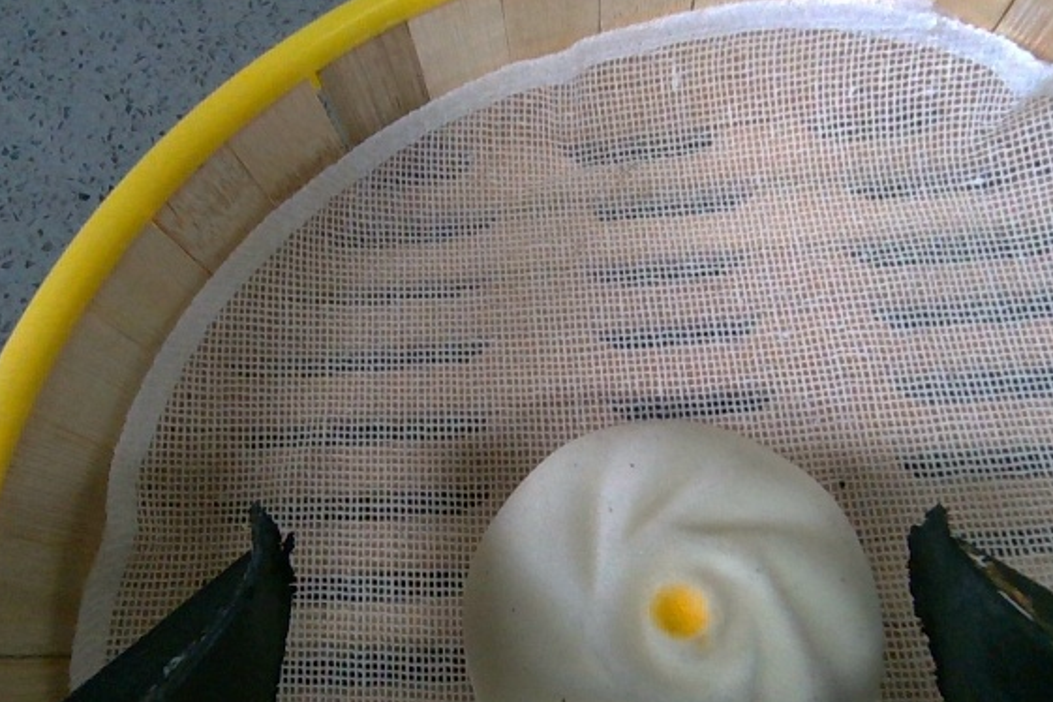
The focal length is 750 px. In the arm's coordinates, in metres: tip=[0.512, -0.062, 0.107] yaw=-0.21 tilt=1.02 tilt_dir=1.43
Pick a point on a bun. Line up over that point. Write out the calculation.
Bun: at (663, 642)
Spot straight below the gripper: (585, 557)
Gap right in the picture ≈ 0.009 m
Gap up in the picture ≈ -0.013 m
Picture right, in the arm's axes = (cos(yaw), sin(yaw)) = (cos(-0.21), sin(-0.21)) = (0.978, -0.208)
Picture up, in the arm's axes = (-sin(yaw), cos(yaw)) = (0.208, 0.978)
Move = gap right · picture right + gap up · picture up = 0.009 · (0.978, -0.208) + (-0.013) · (0.208, 0.978) = (0.006, -0.015) m
New position = tip + move = (0.512, -0.062) + (0.006, -0.015) = (0.518, -0.077) m
Distance to move = √(0.006² + (-0.015)²) = 0.016 m
Lined up before moving (within 0.02 m)? 0.016 < 0.02, so yes
